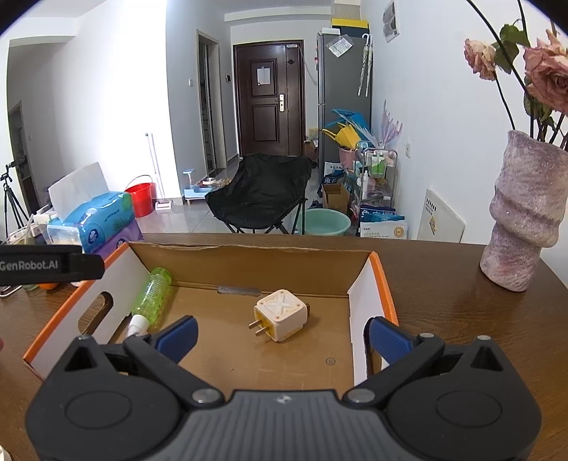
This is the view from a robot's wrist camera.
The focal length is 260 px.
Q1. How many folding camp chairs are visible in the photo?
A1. One chair

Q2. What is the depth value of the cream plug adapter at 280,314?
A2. 26 centimetres.

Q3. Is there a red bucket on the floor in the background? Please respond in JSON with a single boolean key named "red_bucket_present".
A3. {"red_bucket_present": true}

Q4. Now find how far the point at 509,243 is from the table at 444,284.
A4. 13 centimetres.

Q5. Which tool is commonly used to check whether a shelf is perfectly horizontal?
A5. A spirit level

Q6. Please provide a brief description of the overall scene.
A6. The photo shows an indoor living space with white walls, viewed across a dark brown table on which an open cardboard box holds a few items. Black gripper parts with blue pads appear in the foreground, and a vase of flowers stands on the right. Assorted household belongings and a dark door are visible in the background.

